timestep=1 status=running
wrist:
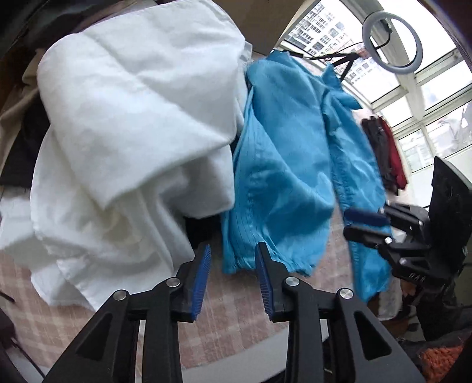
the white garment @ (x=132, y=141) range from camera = 2.8 in
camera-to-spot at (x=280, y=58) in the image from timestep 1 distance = 8.6 in
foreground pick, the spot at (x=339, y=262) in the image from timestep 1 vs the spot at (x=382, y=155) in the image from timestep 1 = the spot at (x=339, y=262) in the image from timestep 1
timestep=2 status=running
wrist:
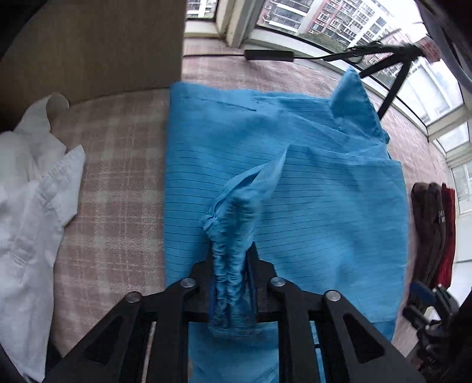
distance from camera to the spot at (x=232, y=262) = 4.0 in
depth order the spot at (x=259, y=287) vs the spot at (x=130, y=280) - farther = the spot at (x=130, y=280)
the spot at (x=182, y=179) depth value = 5.3 in
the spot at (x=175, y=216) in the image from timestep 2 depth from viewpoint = 5.0 in
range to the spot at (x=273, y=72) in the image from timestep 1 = 8.3 in
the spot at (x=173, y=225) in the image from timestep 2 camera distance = 5.0 in
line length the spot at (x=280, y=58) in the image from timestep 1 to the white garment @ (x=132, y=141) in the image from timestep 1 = 10.8 in
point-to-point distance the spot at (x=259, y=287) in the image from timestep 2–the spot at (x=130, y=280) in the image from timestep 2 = 4.9 in
